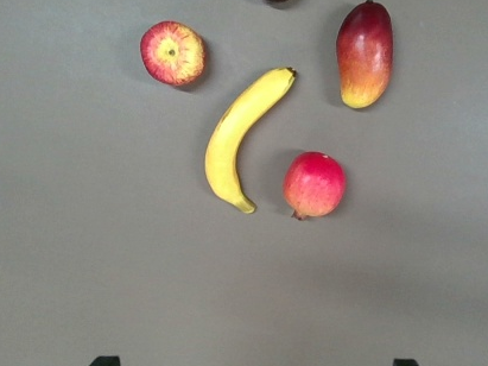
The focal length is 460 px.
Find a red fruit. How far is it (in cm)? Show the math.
Position in the image: (314, 180)
Edges: (315, 152), (315, 216)
Span in pixels = 216 - 152 = 64 px
Physical span: about 7.8 cm
Depth = focal length * physical span / span in pixels = 460 * 7.8 / 64 = 56.1 cm
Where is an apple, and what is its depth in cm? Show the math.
Position in the image: (171, 45)
Edges: (172, 20), (172, 84)
Span in pixels = 84 - 20 = 64 px
Physical span: about 7.1 cm
Depth = focal length * physical span / span in pixels = 460 * 7.1 / 64 = 51.0 cm
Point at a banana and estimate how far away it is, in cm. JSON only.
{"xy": [270, 89], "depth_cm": 55.9}
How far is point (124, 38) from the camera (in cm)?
58.2
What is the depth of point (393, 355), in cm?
66.4
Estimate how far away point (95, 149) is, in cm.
60.8
